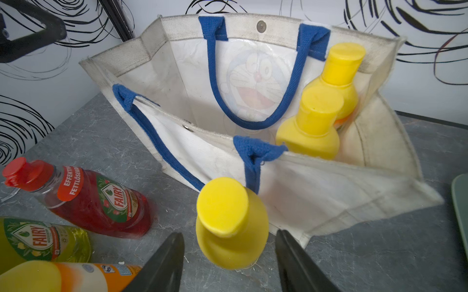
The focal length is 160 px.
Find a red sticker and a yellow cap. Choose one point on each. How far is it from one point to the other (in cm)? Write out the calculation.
Red sticker: pixel (70, 187), depth ≈ 19.4 cm
Yellow cap: pixel (346, 54), depth ≈ 13.8 cm
Offset in the image plane ≈ 31.1 cm
Depth offset = 19.4 - 13.8 = 5.6 cm
Straight-line distance = √(offset in the image plane² + depth offset²) = √(31.1² + 5.6²) = 31.6 cm
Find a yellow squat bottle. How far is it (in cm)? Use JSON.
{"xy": [231, 228], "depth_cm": 7.8}
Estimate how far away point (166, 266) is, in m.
0.07
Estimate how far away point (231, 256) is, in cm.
10.0
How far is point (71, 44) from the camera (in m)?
0.55
